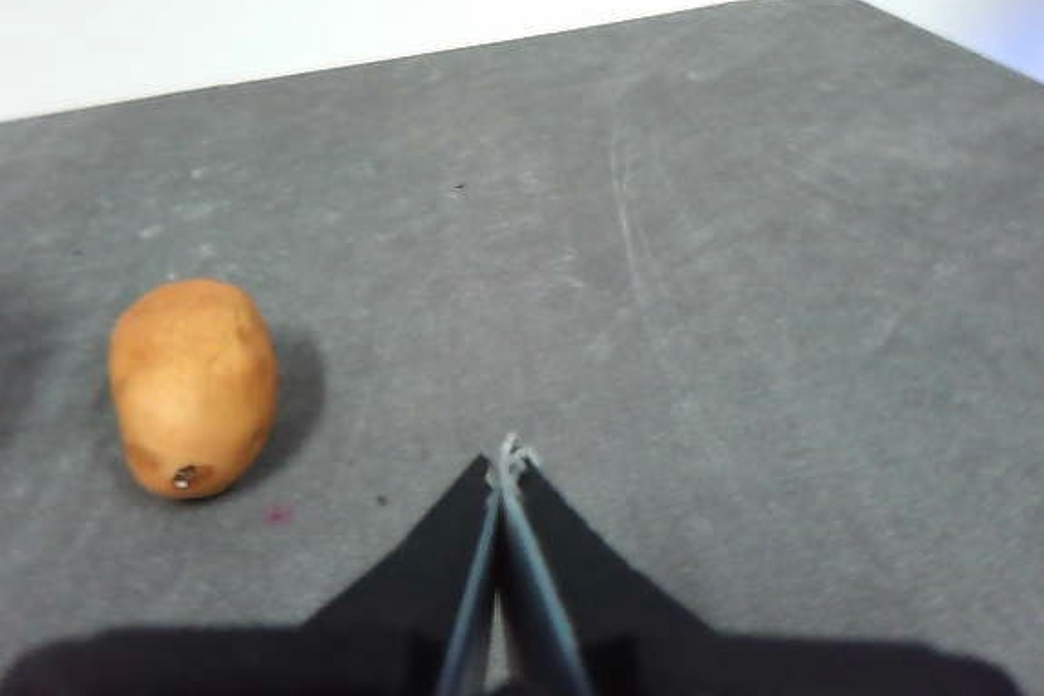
Prompt: Please, the length of the potato located at (194, 388)?
Response: I'd say 8.4 cm.

